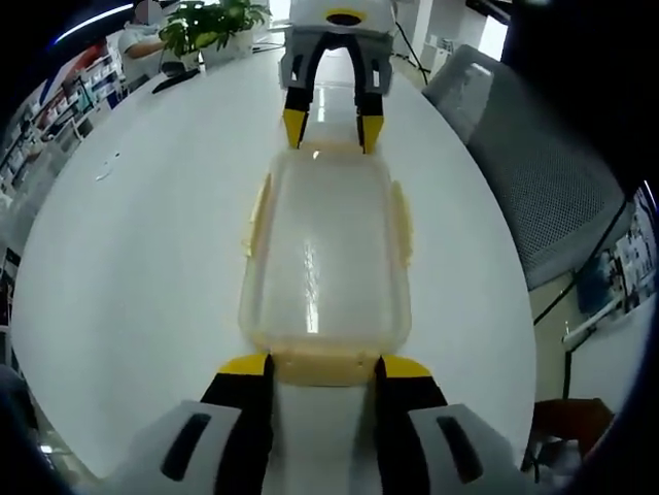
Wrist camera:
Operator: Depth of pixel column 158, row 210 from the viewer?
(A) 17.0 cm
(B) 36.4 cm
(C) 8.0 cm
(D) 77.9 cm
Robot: A
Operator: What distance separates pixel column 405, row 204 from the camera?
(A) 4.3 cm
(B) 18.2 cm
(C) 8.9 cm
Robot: B
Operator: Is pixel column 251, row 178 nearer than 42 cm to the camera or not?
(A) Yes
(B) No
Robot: A
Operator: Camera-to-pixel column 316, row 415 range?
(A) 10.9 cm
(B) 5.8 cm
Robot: A
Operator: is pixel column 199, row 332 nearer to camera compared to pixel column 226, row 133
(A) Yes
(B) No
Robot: A
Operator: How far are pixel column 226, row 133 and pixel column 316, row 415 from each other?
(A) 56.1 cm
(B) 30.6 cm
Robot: B
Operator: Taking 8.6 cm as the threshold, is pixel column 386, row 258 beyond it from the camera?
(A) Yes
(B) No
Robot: A
